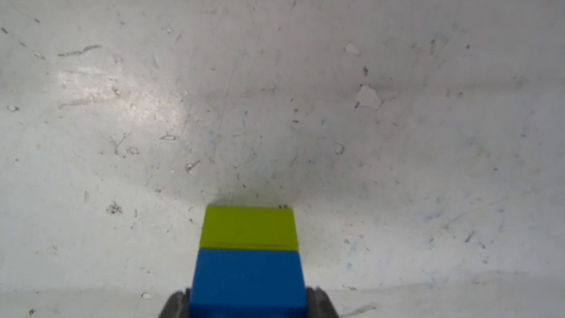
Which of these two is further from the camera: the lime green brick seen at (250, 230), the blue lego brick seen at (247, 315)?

The lime green brick is farther.

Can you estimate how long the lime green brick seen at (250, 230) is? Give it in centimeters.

Roughly 3.0cm at its longest.

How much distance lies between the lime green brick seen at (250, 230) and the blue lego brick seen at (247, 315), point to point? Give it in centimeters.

The distance is about 2.7cm.

